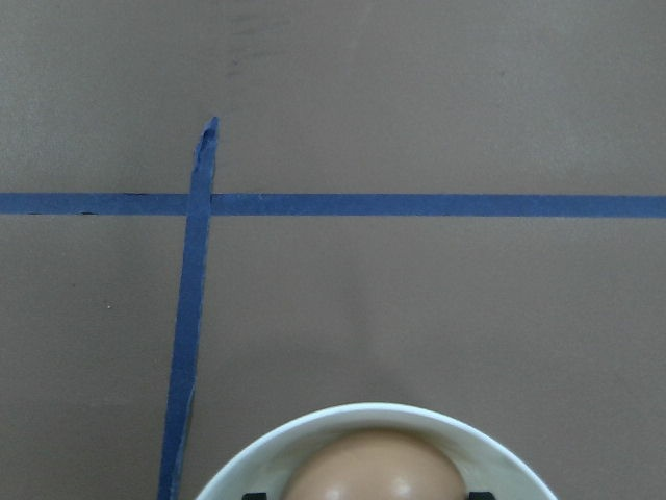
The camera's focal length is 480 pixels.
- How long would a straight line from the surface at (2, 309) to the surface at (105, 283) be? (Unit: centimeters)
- 4.3 cm.
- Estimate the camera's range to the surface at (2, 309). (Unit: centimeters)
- 19.7 cm.
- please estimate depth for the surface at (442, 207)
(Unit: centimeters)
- 20.7 cm.
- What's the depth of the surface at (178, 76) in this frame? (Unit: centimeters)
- 22.6 cm.
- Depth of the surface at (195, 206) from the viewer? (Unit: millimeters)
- 208 mm.
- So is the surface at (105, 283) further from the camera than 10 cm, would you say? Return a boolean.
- True
